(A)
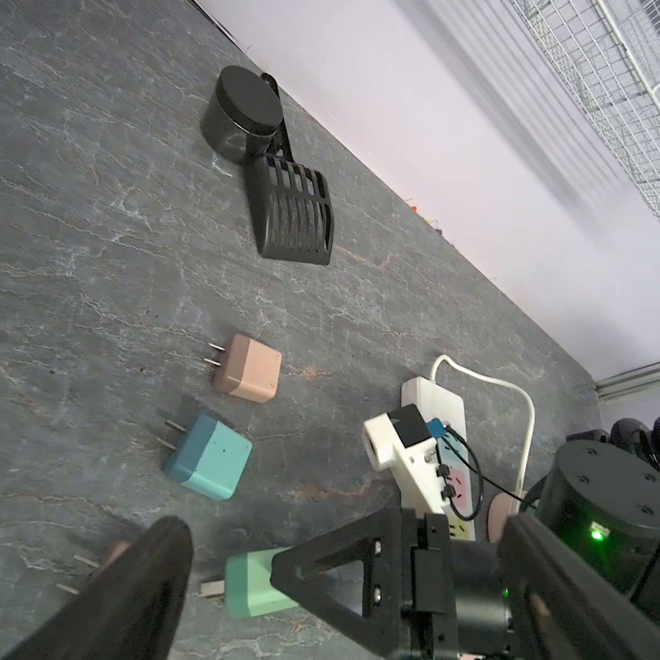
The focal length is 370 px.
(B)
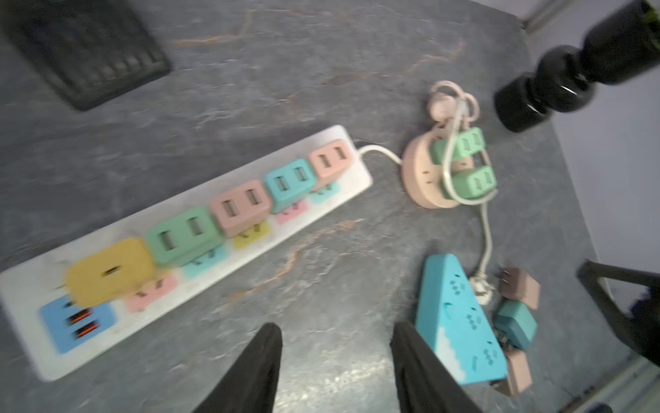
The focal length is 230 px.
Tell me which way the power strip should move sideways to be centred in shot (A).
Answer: left
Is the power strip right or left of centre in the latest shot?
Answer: left
